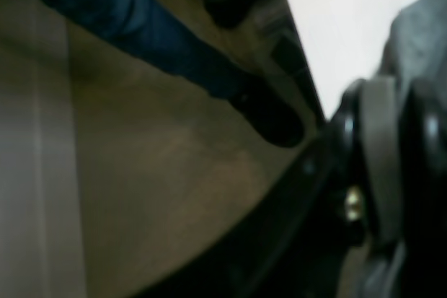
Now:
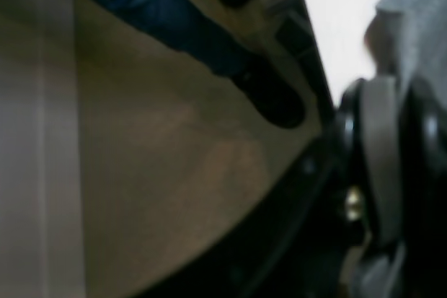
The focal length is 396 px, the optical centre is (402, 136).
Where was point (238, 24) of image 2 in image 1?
[232, 45]
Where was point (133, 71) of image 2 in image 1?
[130, 95]
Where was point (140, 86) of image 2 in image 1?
[137, 111]
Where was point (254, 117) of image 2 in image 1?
[252, 137]
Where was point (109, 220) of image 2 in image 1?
[111, 247]
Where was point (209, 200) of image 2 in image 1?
[210, 223]
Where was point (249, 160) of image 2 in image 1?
[249, 181]
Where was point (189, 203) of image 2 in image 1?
[190, 227]
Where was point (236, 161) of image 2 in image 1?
[236, 183]
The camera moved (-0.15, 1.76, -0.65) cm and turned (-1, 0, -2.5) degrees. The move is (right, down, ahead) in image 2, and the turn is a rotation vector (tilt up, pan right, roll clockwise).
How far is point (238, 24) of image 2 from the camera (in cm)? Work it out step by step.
In image 1: (232, 45)
Lens distortion: small
Without the rotation = (232, 45) rotated by (1, 0, 2.5) degrees = (236, 30)
Shift in y = 30 - 24 = 6 px, too small to triangulate
Depth by eye ~ 102.4 cm
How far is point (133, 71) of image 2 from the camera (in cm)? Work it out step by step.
In image 1: (130, 95)
Lens distortion: small
Without the rotation = (130, 95) rotated by (1, 0, 2.5) degrees = (132, 76)
Shift in y = 76 - 71 = 5 px, too small to triangulate
Depth by eye ~ 112.3 cm
